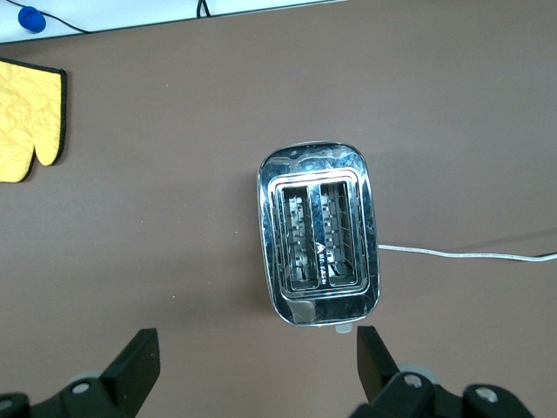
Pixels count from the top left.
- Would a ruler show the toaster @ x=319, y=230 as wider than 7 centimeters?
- Yep
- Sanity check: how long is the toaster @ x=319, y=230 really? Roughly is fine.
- 24 centimeters
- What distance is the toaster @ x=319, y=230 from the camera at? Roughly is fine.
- 45 centimeters
